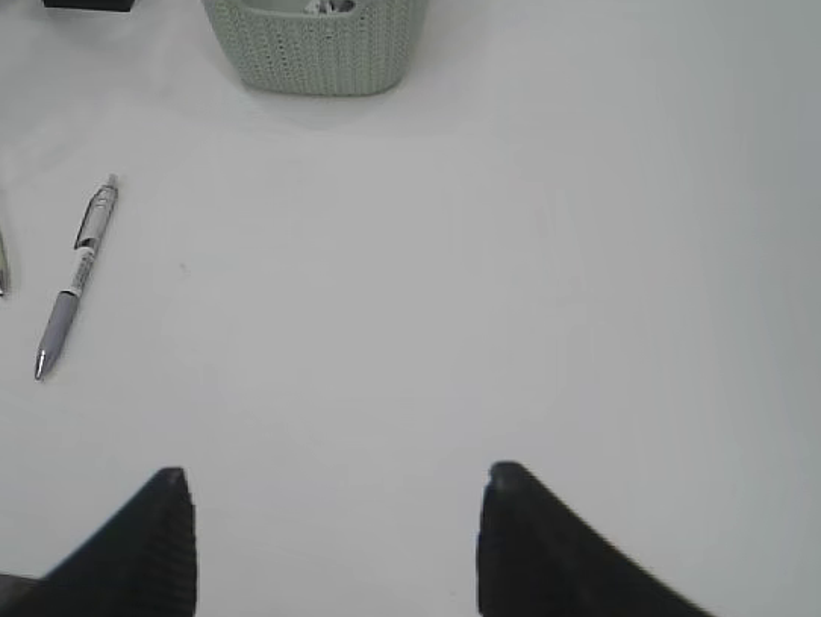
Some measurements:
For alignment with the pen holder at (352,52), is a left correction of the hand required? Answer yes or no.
No
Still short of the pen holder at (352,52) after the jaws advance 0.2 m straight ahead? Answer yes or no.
Yes
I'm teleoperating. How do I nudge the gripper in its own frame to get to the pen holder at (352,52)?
Right by 0.021 m, up by 0.038 m, forward by 0.410 m
